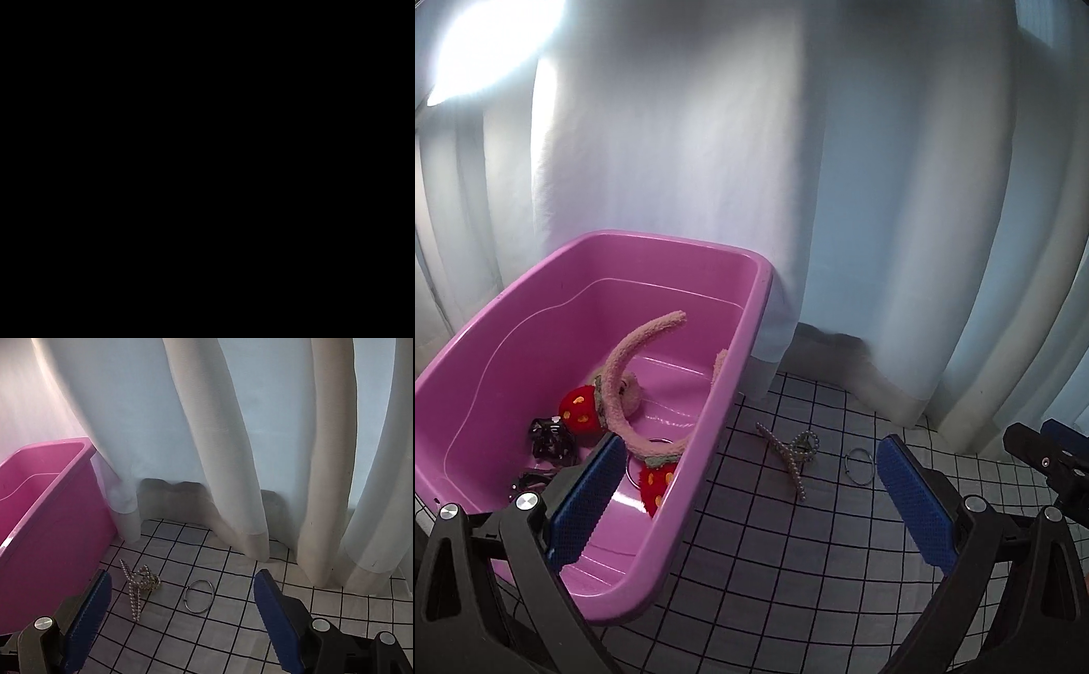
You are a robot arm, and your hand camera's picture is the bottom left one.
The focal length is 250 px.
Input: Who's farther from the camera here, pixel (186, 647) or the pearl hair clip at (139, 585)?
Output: The pearl hair clip at (139, 585)
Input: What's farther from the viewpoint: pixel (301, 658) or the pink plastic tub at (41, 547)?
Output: The pink plastic tub at (41, 547)
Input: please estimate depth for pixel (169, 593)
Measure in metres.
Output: About 0.345 metres
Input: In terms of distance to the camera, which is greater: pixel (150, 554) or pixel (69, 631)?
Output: Pixel (150, 554)
